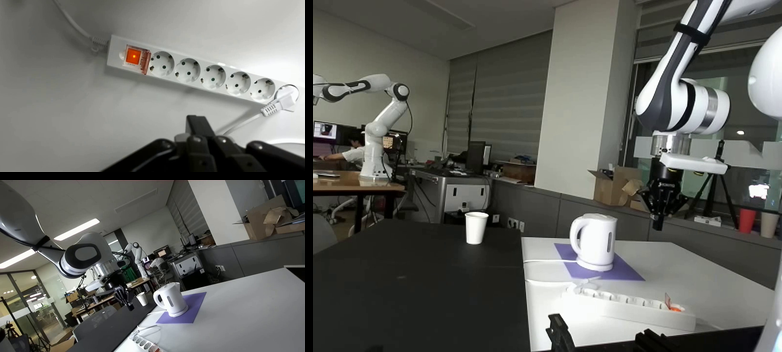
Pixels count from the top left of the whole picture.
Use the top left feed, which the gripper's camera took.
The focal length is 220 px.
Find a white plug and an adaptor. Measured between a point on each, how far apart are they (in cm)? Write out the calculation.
White plug: at (286, 102), depth ≈ 35.0 cm
Adaptor: at (200, 73), depth ≈ 34.9 cm
Offset in the image plane ≈ 14.4 cm
Depth offset = 35.0 − 34.9 = 0.1 cm
Total distance = √(offset in the image plane² + depth offset²) = √(14.4² + 0.1²) = 14.4 cm
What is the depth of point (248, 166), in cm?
9.6
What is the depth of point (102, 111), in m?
0.413
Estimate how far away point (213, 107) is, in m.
0.412
